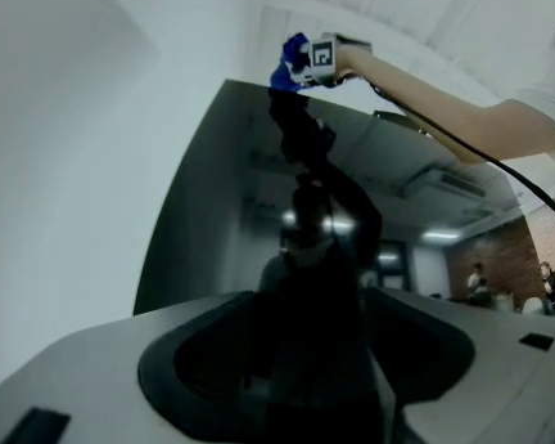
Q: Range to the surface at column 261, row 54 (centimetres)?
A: about 124.7cm
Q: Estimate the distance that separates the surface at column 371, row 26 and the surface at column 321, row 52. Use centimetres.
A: about 127.9cm
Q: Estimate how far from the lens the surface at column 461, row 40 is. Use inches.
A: about 26.6in
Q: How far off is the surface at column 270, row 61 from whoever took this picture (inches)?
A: about 50.9in
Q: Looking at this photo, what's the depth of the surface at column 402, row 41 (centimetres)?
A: about 82.0cm
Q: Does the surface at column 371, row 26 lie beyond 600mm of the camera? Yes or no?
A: yes
